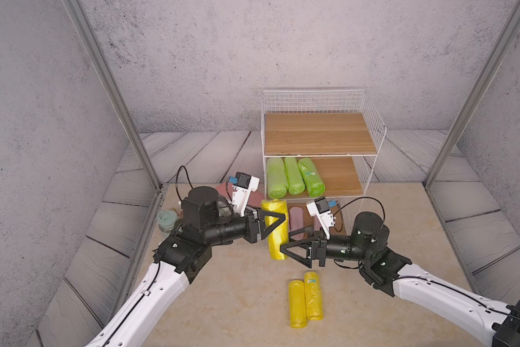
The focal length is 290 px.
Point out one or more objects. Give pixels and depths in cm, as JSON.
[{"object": "green bag roll", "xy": [296, 186], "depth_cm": 84.0}, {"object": "bright green bag roll", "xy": [315, 187], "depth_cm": 83.9}, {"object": "yellow bag roll", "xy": [297, 303], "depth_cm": 85.6}]
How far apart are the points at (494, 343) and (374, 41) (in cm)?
81.4
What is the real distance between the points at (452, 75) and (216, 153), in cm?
87.3
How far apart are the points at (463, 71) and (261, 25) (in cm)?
65.5
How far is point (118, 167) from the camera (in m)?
0.991
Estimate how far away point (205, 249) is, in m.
0.536
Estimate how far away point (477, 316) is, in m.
0.455
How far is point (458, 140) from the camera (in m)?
1.073
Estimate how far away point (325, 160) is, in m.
0.962
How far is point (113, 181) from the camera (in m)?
0.951
